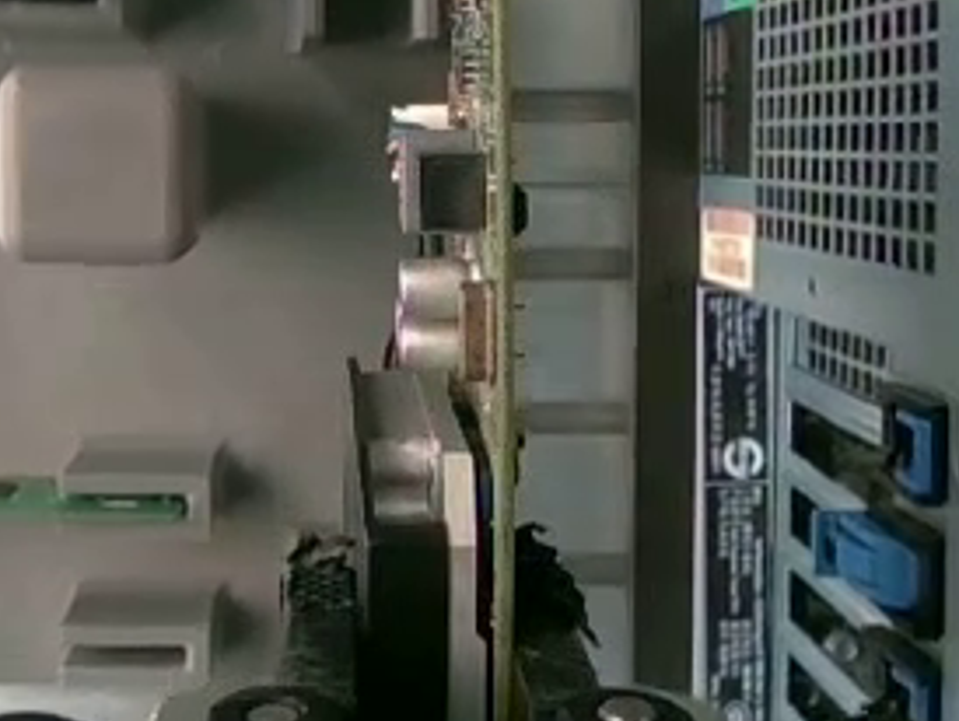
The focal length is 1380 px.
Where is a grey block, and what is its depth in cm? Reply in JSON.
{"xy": [103, 162], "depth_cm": 20.3}
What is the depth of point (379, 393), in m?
0.15
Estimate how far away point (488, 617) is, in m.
0.13
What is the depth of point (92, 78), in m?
0.20
